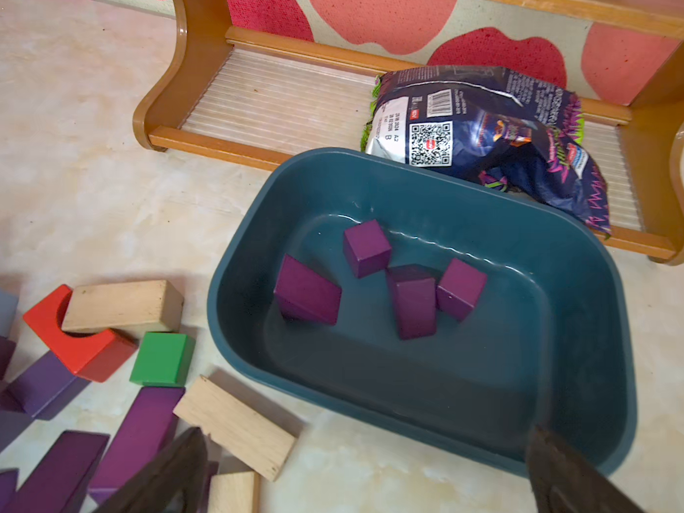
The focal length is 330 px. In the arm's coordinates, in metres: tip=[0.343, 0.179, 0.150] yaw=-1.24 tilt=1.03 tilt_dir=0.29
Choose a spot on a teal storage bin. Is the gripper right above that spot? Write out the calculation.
Teal storage bin: pixel (533, 363)
Where the gripper would land: (349, 466)
Error right in the image ≈ 0.136 m
Error up in the image ≈ 0.064 m
Image right, in the arm's axes = (cos(yaw), sin(yaw)) = (cos(-1.24), sin(-1.24)) = (0.325, -0.946)
Image up, in the arm's axes = (-sin(yaw), cos(yaw)) = (0.946, 0.325)
Move = error right · image right + error up · image up = 0.136 · (0.325, -0.946) + 0.064 · (0.946, 0.325) = (0.105, -0.108) m
Target = tip + move = (0.343, 0.179) + (0.105, -0.108) = (0.448, 0.071) m
Distance to move = √(0.105² + (-0.108)²) = 0.151 m
Lined up (within 0.02 m)? 0.151 ≥ 0.02, so no
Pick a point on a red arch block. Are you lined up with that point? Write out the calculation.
Red arch block: pixel (93, 355)
Where the gripper would land: (349, 466)
Error right in the image ≈ -0.162 m
Error up in the image ≈ 0.052 m
Image right, in the arm's axes = (cos(yaw), sin(yaw)) = (cos(-1.24), sin(-1.24)) = (0.325, -0.946)
Image up, in the arm's axes = (-sin(yaw), cos(yaw)) = (0.946, 0.325)
Move = error right · image right + error up · image up = -0.162 · (0.325, -0.946) + 0.052 · (0.946, 0.325) = (-0.003, 0.170) m
Target = tip + move = (0.343, 0.179) + (-0.003, 0.170) = (0.340, 0.349) m
Distance to move = √((-0.003)² + 0.170²) = 0.170 m
Lined up (within 0.02 m)? 0.170 ≥ 0.02, so no
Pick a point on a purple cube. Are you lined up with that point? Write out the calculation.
Purple cube: pixel (307, 294)
Where the gripper would land: (349, 466)
Error right in the image ≈ -0.034 m
Error up in the image ≈ 0.098 m
Image right, in the arm's axes = (cos(yaw), sin(yaw)) = (cos(-1.24), sin(-1.24)) = (0.325, -0.946)
Image up, in the arm's axes = (-sin(yaw), cos(yaw)) = (0.946, 0.325)
Move = error right · image right + error up · image up = -0.034 · (0.325, -0.946) + 0.098 · (0.946, 0.325) = (0.082, 0.064) m
Target = tip + move = (0.343, 0.179) + (0.082, 0.064) = (0.425, 0.243) m
Distance to move = √(0.082² + 0.064²) = 0.104 m
Lined up (within 0.02 m)? 0.104 ≥ 0.02, so no
